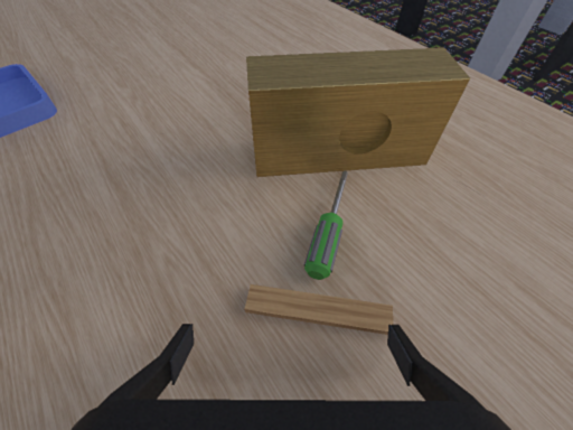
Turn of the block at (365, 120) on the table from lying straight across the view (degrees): 6°
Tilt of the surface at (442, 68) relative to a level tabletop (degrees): 0°
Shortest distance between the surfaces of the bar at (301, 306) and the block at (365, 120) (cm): 9.3 centimeters
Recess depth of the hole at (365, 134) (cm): 0.7 centimeters
